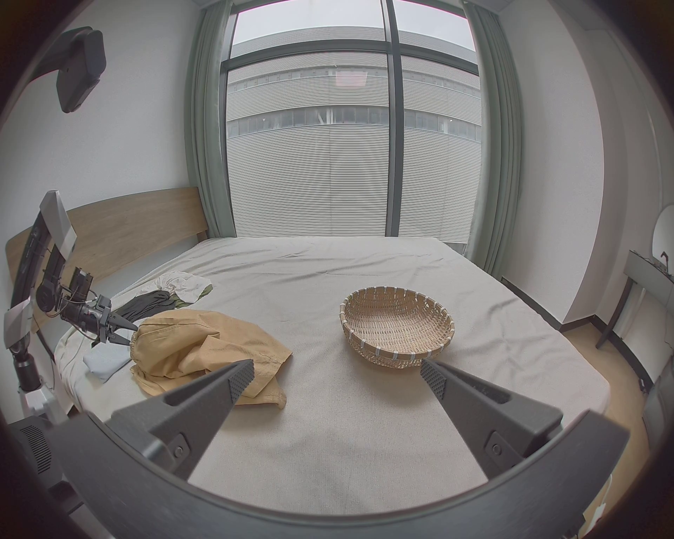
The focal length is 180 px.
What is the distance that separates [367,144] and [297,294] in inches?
50.90

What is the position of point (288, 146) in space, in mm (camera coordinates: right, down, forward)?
(-383, -985, 1264)

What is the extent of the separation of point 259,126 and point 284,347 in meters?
1.657

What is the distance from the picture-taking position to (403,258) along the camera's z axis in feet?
3.156

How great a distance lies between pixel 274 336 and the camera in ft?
1.483

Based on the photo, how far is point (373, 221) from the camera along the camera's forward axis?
59.04 inches

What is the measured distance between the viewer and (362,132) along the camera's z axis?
121.2 centimetres

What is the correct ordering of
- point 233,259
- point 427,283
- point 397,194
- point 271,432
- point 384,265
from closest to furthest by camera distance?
point 271,432 < point 427,283 < point 384,265 < point 233,259 < point 397,194

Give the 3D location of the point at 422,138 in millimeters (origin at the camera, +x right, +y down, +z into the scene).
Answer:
(646, -988, 1107)

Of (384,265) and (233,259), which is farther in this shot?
(233,259)

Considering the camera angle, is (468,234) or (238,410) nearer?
(238,410)

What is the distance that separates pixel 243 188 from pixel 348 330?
1564 mm

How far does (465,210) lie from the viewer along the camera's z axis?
128.1 cm

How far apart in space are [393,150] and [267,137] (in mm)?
1009

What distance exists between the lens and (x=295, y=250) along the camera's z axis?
1.081 meters

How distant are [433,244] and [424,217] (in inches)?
10.43

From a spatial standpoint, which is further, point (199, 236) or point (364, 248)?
point (199, 236)

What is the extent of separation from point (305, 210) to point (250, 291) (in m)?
0.995

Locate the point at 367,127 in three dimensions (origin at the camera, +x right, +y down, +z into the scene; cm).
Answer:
(24.3, -111.9, 119.6)

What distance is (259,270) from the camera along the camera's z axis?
830 mm

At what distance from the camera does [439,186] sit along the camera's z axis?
1.238m

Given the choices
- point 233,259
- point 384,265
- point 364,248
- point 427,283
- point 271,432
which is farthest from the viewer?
point 364,248

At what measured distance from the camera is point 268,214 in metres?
1.477
